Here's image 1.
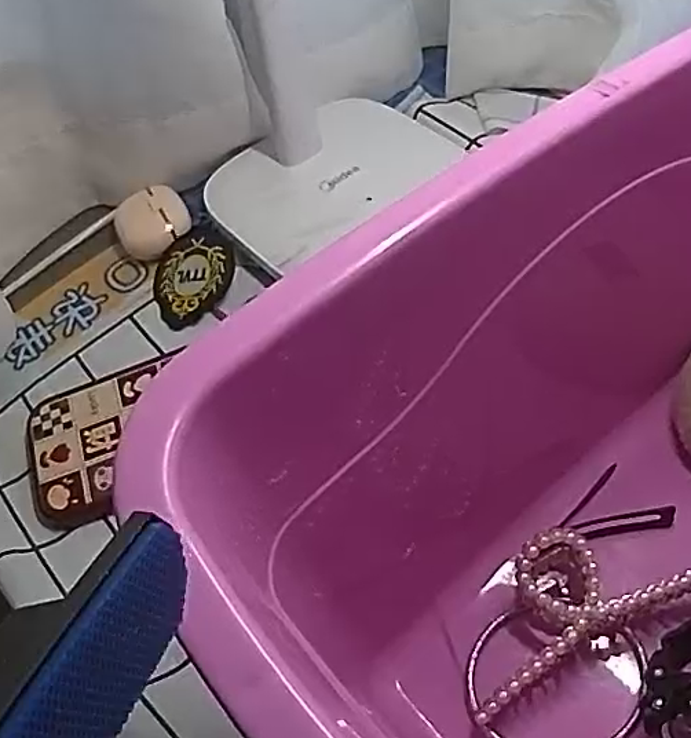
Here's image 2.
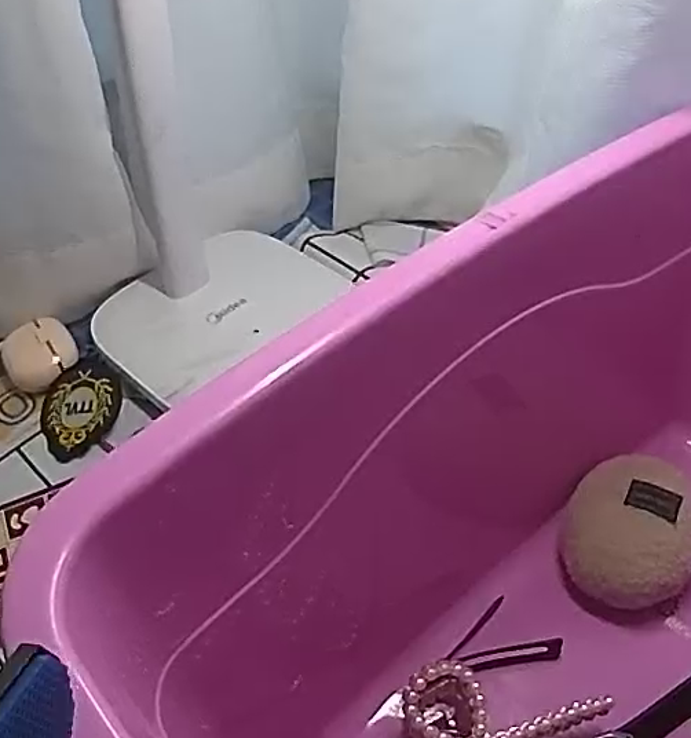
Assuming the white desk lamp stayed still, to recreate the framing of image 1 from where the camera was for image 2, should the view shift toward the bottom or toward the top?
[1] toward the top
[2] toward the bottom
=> [2] toward the bottom
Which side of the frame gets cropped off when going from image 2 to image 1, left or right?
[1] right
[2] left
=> [1] right
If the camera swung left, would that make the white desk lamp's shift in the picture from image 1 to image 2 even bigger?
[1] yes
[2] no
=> [2] no
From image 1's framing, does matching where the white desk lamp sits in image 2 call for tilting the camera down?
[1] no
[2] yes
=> [1] no
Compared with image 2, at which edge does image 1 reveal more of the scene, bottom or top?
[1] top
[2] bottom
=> [2] bottom
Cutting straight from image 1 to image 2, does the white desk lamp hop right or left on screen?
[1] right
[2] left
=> [2] left
